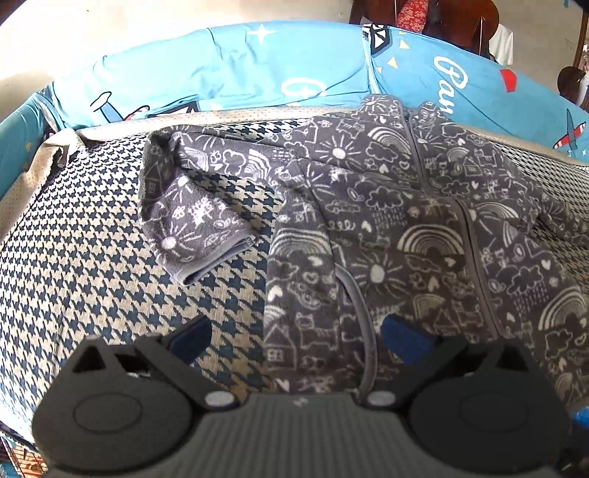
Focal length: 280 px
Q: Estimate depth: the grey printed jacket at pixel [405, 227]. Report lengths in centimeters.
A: 26.4 centimeters
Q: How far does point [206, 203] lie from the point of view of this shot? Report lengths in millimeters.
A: 287 millimeters
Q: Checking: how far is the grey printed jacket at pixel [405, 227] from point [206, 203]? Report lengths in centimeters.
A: 21.3 centimeters
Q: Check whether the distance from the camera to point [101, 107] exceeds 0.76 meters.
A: no
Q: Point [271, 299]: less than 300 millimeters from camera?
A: yes
